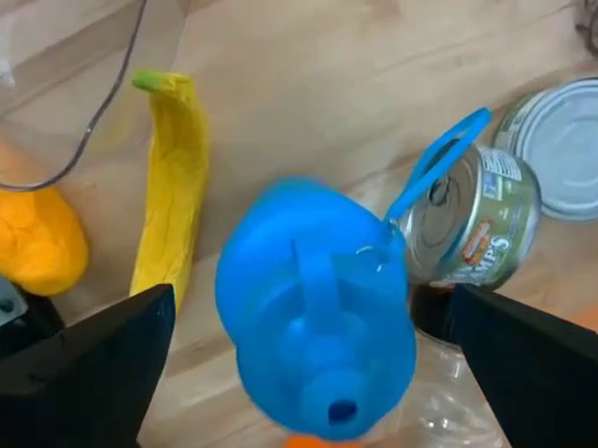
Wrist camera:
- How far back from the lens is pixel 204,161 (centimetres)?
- Approx. 24.3 cm.
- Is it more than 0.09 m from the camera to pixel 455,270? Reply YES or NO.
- YES.
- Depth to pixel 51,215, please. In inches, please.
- Approx. 9.3 in.
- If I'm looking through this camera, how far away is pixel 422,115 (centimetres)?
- Approx. 26.8 cm.
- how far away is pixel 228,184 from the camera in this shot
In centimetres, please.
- Approx. 27.0 cm.
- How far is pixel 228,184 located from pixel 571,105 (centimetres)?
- Approx. 21.3 cm.
